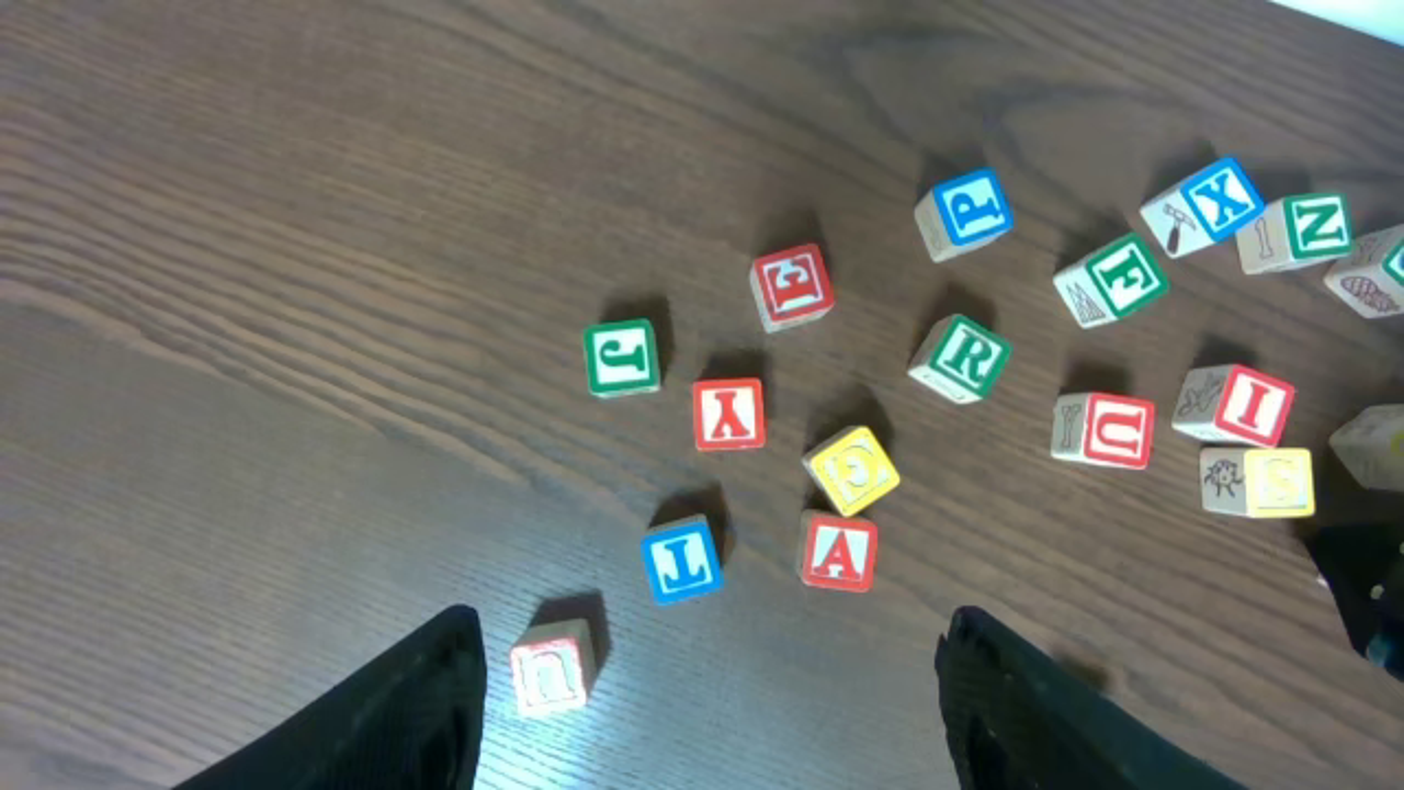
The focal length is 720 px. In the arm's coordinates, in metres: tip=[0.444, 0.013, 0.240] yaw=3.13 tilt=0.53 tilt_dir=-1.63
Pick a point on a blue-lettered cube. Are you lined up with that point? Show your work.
Blue-lettered cube: pixel (681, 547)
Spot straight below the gripper: (688, 506)
Error right in the image ≈ -0.004 m
Error up in the image ≈ -0.015 m
Image right, in the arm's axes = (cos(yaw), sin(yaw)) = (cos(3.13), sin(3.13)) = (-1.000, 0.012)
Image up, in the arm's axes = (-sin(yaw), cos(yaw)) = (-0.012, -1.000)
Move = error right × image right + error up × image up = -0.004 × (-1.000, 0.012) + (-0.015) × (-0.012, -1.000) = (0.004, 0.015) m
Target = tip + move = (0.444, 0.013) + (0.004, 0.015) = (0.448, 0.028) m
Distance to move = √(0.004² + 0.015²) = 0.016 m
Lined up (within 0.02 m)? 0.016 < 0.02, so yes
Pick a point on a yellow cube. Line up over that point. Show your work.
Yellow cube: pixel (850, 468)
Spot straight below the gripper: (688, 506)
Error right in the image ≈ 0.070 m
Error up in the image ≈ 0.020 m
Image right, in the arm's axes = (cos(yaw), sin(yaw)) = (cos(3.13), sin(3.13)) = (-1.000, 0.012)
Image up, in the arm's axes = (-sin(yaw), cos(yaw)) = (-0.012, -1.000)
Move = error right × image right + error up × image up = 0.070 × (-1.000, 0.012) + 0.020 × (-0.012, -1.000) = (-0.070, -0.019) m
Target = tip + move = (0.444, 0.013) + (-0.070, -0.019) = (0.374, -0.006) m
Distance to move = √((-0.070)² + (-0.019)²) = 0.073 m
Already lined up (within 0.02 m)? 0.073 ≥ 0.02, so no
